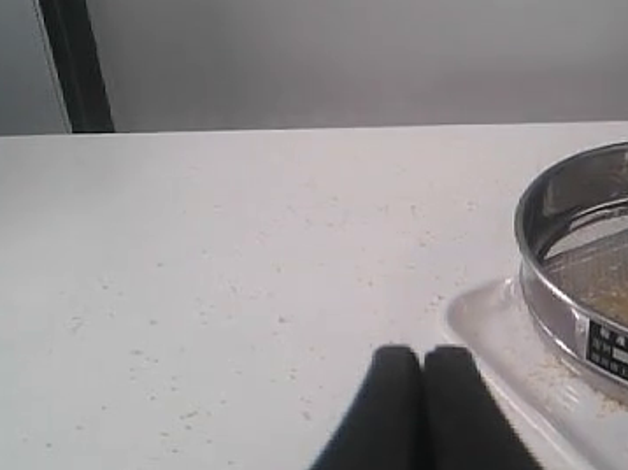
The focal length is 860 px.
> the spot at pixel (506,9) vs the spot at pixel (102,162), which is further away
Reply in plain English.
Between the spot at pixel (506,9) and the spot at pixel (102,162), the object deeper in the scene is the spot at pixel (506,9).
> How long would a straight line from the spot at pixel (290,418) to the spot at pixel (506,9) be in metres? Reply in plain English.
The actual distance between the spot at pixel (290,418) and the spot at pixel (506,9) is close to 0.577 meters.
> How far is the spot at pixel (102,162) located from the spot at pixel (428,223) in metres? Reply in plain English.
The distance from the spot at pixel (102,162) to the spot at pixel (428,223) is 0.275 meters.
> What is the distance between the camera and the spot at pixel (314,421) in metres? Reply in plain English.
Looking through the camera, the spot at pixel (314,421) is about 0.409 meters away.
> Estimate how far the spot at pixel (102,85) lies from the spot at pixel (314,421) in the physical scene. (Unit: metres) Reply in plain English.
The distance of the spot at pixel (314,421) from the spot at pixel (102,85) is about 0.655 meters.
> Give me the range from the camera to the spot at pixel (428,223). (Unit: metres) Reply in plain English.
The spot at pixel (428,223) has a depth from the camera of 0.554 meters.
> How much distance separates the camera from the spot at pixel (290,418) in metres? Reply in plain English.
The z-distance from the camera to the spot at pixel (290,418) is 0.412 meters.
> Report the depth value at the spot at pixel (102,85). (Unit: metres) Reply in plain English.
The picture puts the spot at pixel (102,85) at a depth of 0.968 meters.
